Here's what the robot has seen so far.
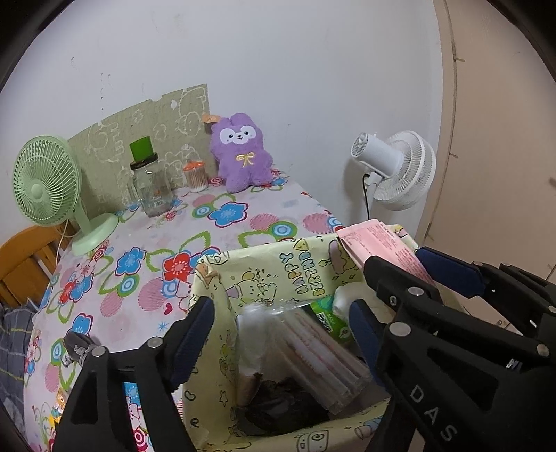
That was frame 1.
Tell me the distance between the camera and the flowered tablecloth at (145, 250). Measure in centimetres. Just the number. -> 35.1
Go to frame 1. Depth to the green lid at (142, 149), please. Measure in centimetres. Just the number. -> 36.3
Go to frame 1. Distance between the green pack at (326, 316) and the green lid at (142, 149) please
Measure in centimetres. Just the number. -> 47.2
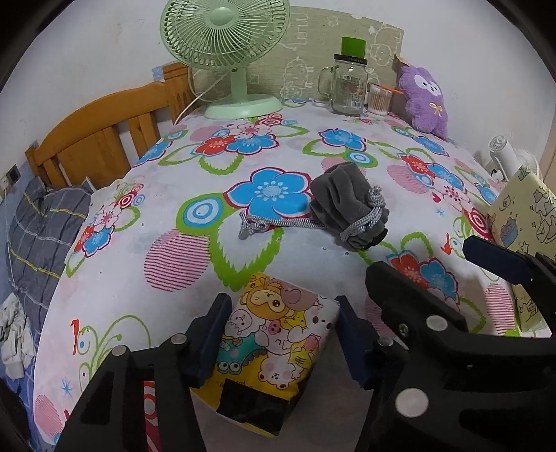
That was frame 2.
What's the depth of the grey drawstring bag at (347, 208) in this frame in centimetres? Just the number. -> 12.9
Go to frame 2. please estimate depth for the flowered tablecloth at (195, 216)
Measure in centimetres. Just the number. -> 17.7
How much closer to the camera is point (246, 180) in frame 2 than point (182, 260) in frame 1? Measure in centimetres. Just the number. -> 11.0
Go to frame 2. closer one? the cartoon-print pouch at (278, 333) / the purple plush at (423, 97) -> cartoon-print pouch
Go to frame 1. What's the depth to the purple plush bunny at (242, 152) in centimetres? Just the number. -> 46.3
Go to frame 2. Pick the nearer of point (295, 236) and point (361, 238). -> point (361, 238)
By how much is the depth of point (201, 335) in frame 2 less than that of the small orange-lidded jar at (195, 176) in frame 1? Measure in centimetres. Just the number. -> 41.7
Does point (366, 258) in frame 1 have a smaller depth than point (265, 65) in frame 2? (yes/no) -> Yes.
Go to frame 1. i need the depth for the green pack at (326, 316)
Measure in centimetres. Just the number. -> 18.9
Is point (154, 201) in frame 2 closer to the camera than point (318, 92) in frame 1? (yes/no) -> Yes.
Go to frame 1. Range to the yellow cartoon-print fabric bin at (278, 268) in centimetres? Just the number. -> 18.6
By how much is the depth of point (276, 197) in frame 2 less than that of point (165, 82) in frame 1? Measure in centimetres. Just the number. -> 18.6
